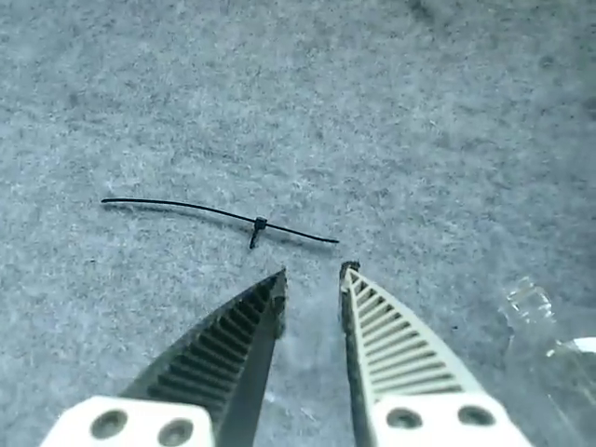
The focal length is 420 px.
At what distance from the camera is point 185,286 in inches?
7.07

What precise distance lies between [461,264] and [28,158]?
208 mm

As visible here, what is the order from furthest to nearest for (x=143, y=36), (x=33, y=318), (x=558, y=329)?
(x=143, y=36)
(x=33, y=318)
(x=558, y=329)

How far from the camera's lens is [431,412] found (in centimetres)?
7.4

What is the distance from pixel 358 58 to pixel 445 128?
0.056m

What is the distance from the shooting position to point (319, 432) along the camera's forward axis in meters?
0.157

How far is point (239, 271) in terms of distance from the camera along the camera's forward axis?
0.588ft

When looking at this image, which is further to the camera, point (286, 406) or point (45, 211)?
point (45, 211)

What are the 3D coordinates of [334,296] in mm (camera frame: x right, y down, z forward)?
(15, 30, 172)

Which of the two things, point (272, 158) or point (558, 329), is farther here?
point (272, 158)

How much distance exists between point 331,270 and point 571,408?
100 millimetres

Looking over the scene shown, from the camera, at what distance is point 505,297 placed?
6.49 inches

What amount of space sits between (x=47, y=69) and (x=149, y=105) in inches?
2.53

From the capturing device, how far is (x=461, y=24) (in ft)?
0.678

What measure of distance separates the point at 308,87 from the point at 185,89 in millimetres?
62

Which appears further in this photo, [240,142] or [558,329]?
[240,142]

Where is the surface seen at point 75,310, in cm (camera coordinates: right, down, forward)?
(-9.5, 3.8, 18.1)

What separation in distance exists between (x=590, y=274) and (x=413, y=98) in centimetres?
10.4

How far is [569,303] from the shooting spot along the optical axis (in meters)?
0.162

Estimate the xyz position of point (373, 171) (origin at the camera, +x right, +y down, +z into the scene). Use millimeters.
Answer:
(34, -23, 187)

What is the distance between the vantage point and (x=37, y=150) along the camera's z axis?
208 mm

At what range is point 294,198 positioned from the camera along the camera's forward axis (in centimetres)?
18.7

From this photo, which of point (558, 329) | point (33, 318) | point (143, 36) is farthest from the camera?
point (143, 36)
